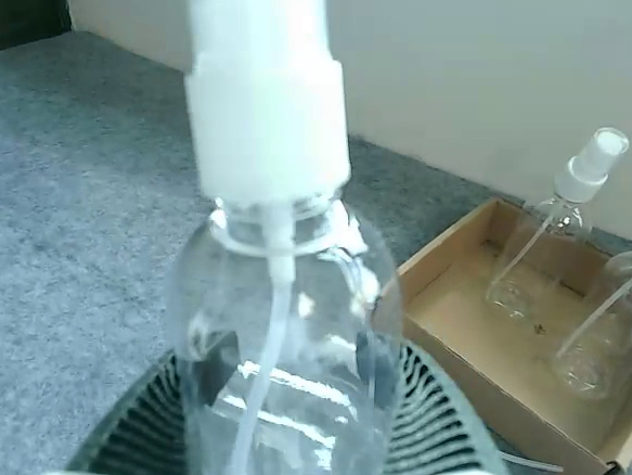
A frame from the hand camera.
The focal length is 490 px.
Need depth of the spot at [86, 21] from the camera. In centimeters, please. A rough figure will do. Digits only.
70
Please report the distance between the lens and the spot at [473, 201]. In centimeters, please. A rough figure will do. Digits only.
46
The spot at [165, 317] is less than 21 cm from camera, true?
No.
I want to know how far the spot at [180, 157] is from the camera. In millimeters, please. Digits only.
480
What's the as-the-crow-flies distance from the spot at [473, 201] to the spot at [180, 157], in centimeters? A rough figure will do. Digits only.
29
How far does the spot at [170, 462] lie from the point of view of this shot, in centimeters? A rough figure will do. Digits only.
8
